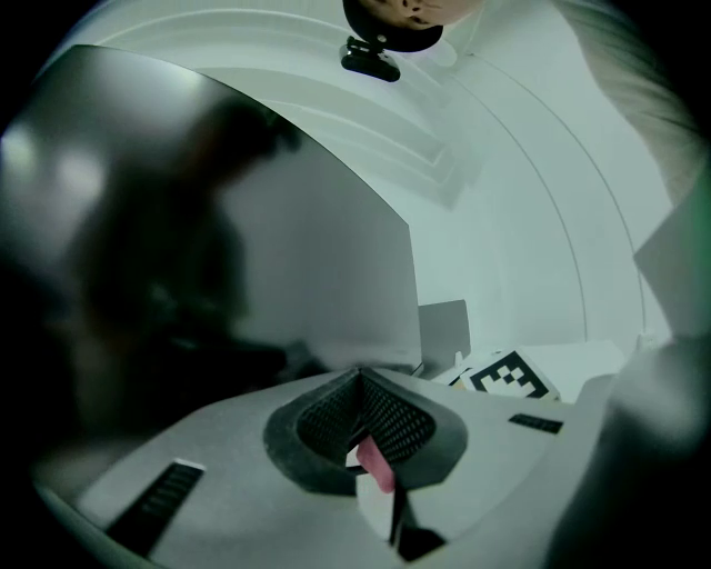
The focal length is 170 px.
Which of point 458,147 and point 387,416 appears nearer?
point 387,416

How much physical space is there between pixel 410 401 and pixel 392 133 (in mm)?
1190

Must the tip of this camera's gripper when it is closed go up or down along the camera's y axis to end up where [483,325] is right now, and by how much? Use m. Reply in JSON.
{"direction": "down", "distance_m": 0.157}

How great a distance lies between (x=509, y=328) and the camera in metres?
0.647

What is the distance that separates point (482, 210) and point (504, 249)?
226 mm

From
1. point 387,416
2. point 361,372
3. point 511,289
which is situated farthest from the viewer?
point 511,289

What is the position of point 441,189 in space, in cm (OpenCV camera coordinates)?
(48.6, -54.4, 82.6)

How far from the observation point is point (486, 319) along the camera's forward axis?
0.728m

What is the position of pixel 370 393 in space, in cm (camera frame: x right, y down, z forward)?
(0.9, 6.7, 9.2)

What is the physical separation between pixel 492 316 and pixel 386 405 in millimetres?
921

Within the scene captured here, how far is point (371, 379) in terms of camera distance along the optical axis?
0.092 meters

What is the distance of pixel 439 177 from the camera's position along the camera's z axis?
82.1 cm

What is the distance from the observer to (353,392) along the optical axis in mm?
97

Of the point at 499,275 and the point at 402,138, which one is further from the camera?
the point at 402,138

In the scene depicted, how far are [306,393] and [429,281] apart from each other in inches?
27.80

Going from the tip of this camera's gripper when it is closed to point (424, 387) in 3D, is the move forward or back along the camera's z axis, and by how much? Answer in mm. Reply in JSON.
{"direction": "back", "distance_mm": 32}

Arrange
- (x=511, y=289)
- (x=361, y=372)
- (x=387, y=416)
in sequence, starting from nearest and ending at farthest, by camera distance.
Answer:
1. (x=387, y=416)
2. (x=361, y=372)
3. (x=511, y=289)

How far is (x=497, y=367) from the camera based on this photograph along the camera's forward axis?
0.422ft

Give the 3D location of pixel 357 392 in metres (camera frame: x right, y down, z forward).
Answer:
(0.000, 0.071, 0.099)

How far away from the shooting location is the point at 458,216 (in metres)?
0.788

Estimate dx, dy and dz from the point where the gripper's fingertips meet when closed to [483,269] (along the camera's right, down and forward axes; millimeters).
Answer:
(637, -130, 622)

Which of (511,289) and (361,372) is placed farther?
(511,289)

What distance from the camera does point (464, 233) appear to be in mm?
781

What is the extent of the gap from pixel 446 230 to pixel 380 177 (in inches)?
17.63

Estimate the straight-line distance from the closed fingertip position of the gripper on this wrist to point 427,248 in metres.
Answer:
0.732

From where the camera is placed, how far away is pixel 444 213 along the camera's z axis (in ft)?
2.785

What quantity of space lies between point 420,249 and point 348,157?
1.688 ft
